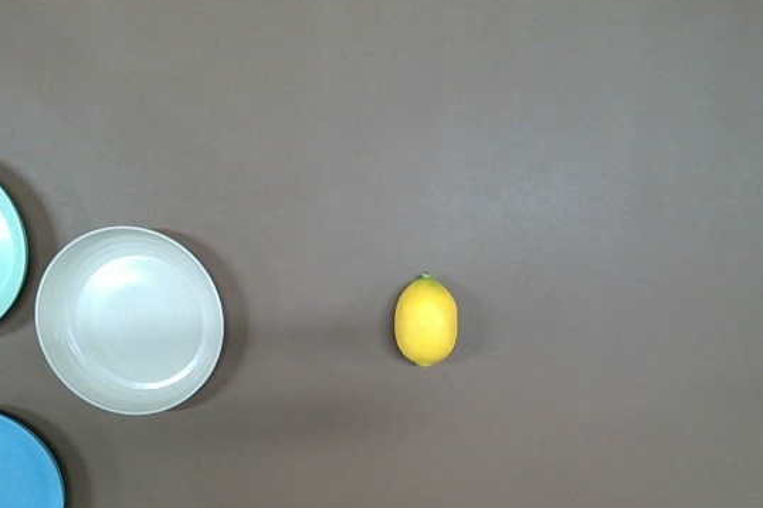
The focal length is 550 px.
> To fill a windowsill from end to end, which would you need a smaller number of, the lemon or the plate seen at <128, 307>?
The plate.
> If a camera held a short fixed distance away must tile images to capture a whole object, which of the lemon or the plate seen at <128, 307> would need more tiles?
The plate.
